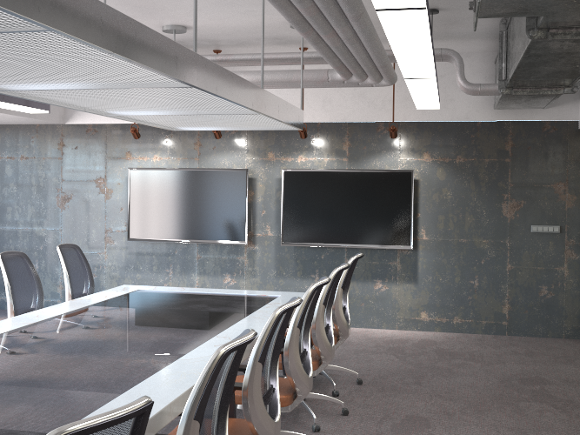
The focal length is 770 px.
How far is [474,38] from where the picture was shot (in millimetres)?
8318

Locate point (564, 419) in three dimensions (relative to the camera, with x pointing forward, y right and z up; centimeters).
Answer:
(587, 207, -152)

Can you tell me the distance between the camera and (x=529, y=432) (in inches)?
218

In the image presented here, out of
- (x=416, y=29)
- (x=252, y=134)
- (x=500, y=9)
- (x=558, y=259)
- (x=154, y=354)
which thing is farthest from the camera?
(x=252, y=134)

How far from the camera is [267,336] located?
145 inches

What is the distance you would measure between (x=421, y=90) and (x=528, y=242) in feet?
13.3

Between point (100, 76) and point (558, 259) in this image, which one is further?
point (558, 259)

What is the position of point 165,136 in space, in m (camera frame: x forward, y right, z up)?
(9.99, -1.62, 1.06)

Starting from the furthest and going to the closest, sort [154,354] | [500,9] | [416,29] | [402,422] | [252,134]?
1. [252,134]
2. [402,422]
3. [154,354]
4. [500,9]
5. [416,29]

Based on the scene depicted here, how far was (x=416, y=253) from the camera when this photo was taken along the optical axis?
30.8ft

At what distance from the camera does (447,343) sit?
28.6ft

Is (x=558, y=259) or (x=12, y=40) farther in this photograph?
(x=558, y=259)

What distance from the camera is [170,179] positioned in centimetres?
987

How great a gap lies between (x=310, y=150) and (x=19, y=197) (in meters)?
4.07

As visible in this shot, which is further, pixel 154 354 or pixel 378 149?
pixel 378 149

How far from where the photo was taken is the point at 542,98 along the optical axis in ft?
26.4

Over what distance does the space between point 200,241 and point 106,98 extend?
185 inches

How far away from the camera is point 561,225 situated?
9042 millimetres

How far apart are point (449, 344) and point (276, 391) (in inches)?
196

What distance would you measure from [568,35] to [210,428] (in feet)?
10.0

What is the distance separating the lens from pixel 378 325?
952 centimetres

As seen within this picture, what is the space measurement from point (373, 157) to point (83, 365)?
5.92 meters

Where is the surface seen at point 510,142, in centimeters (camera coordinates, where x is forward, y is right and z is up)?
(913, 260, 89)
